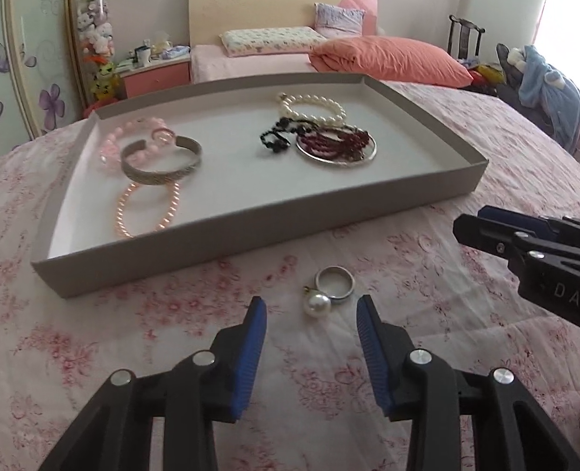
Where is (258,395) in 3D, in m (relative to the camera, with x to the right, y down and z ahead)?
(-0.015, 0.070, 0.111)

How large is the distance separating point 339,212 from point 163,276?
0.108m

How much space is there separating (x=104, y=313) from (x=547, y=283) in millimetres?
207

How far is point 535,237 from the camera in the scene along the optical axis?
0.101m

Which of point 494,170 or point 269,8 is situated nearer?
point 494,170

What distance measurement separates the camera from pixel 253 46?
4.654 feet

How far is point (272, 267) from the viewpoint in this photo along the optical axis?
0.514ft

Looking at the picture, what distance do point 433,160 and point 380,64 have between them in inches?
39.42

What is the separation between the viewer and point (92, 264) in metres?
0.121

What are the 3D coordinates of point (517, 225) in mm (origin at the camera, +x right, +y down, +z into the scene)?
(139, -6, 135)

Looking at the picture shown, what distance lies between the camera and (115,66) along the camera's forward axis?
1.416 meters

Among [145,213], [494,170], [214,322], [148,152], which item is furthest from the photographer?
[494,170]

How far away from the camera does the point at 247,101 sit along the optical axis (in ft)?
0.936

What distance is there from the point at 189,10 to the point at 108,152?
1952mm

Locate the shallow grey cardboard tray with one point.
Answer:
(239, 229)

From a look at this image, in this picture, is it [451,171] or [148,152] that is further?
[148,152]

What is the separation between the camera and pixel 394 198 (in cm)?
17.2

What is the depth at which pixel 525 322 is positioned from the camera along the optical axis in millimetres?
131
